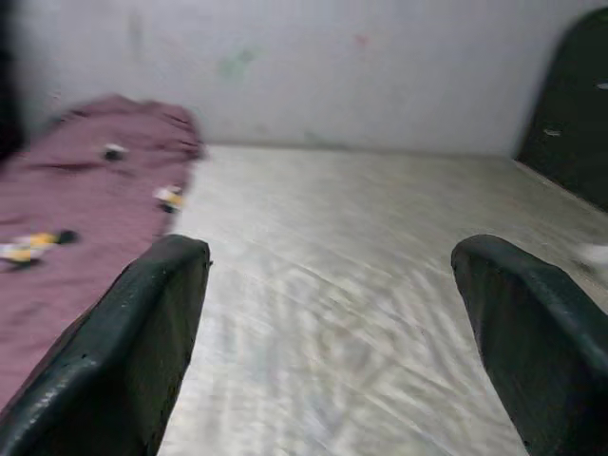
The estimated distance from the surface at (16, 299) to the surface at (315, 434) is 509 millimeters.
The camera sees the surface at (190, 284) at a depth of 86 millimeters.
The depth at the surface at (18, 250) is 721 millimeters.
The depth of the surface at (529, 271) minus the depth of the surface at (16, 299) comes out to -538 millimeters.
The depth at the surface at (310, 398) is 523 millimeters.
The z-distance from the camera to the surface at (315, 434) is 480 millimeters.
